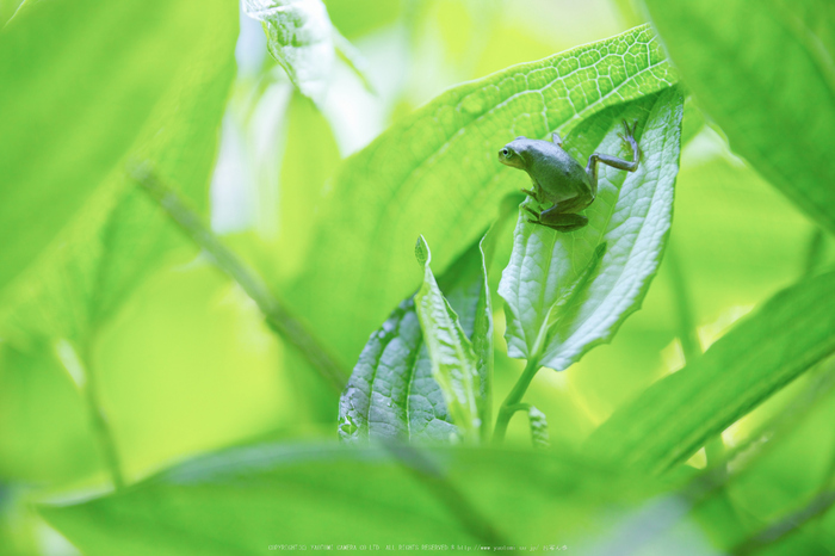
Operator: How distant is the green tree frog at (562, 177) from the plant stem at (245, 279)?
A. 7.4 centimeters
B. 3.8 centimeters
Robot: A
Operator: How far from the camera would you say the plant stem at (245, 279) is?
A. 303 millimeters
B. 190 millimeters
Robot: B
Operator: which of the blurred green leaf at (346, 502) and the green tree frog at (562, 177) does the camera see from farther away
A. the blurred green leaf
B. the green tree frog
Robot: B
